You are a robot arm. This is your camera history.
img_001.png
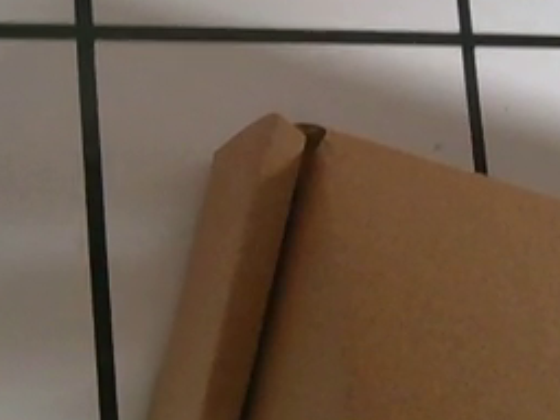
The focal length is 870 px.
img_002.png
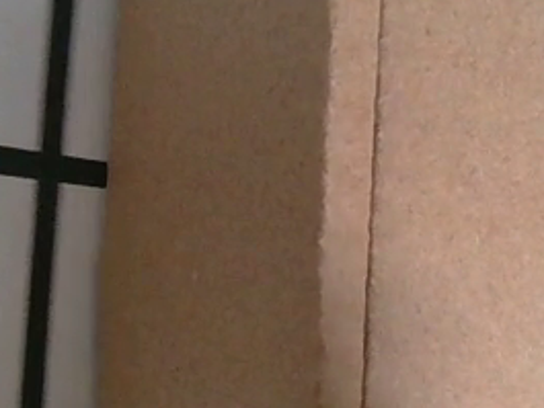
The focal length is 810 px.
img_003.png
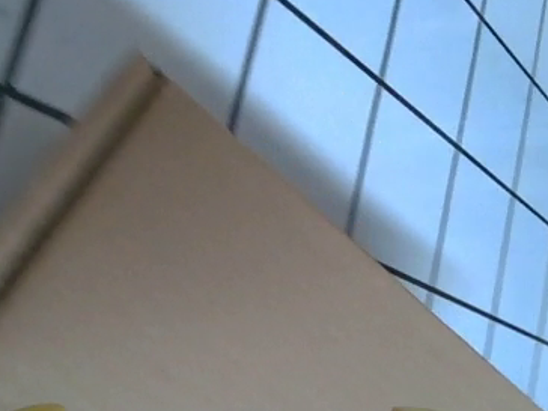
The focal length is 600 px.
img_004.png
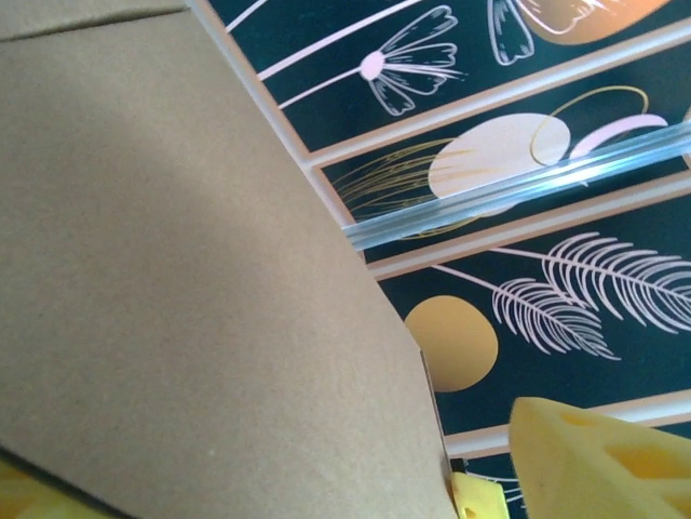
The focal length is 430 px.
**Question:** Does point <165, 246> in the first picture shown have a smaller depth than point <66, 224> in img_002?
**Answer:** No.

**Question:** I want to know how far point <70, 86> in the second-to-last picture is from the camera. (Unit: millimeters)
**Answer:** 210 mm.

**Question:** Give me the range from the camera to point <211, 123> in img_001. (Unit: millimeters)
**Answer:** 204 mm.

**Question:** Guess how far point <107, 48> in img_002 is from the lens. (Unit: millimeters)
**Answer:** 125 mm.

